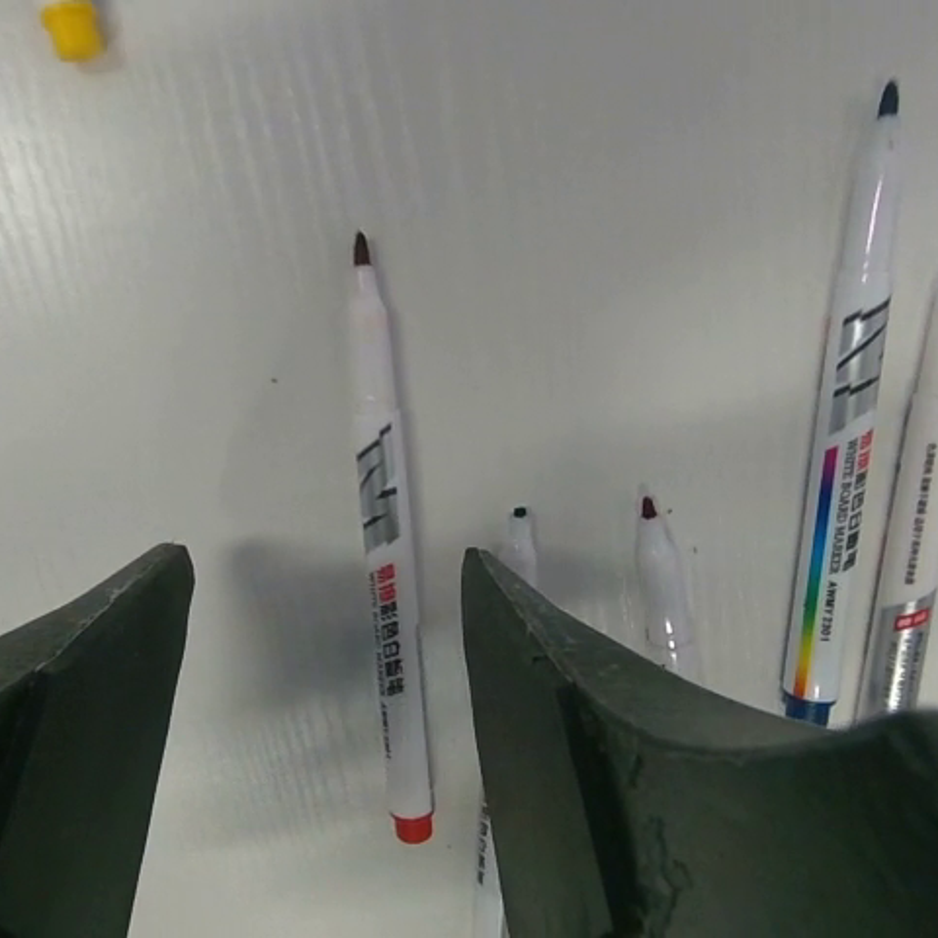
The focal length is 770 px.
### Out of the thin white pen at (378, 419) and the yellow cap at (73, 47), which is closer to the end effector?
The thin white pen

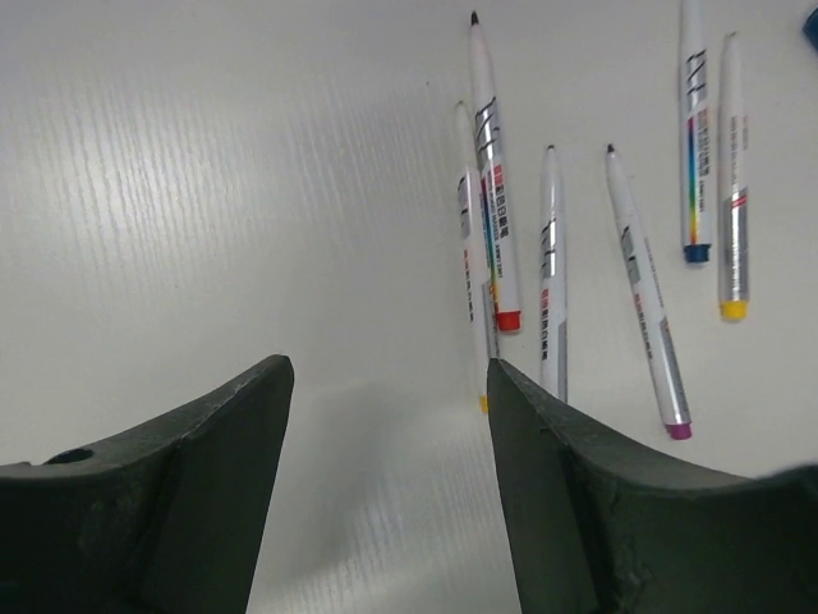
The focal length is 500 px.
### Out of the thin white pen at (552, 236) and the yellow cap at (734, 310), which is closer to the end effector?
The thin white pen

